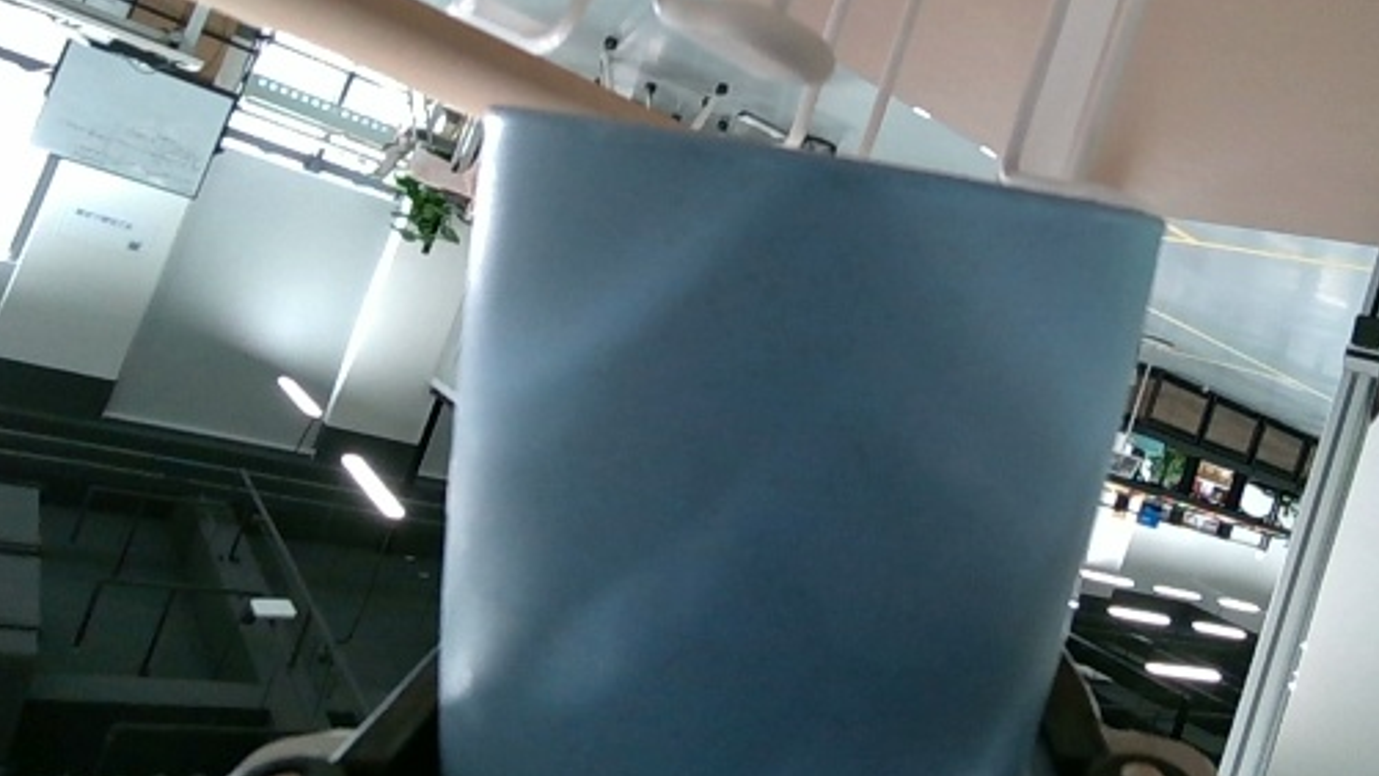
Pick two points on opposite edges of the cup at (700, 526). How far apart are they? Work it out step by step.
True span ≈ 6.3 cm
Endpoints: (447, 499), (1077, 567)
Apparent span = √((1077 - 447)² + (567 - 499)²) = 634 px
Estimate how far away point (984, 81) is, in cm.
66.3
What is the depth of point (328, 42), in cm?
15.5
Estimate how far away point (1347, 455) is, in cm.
129.0
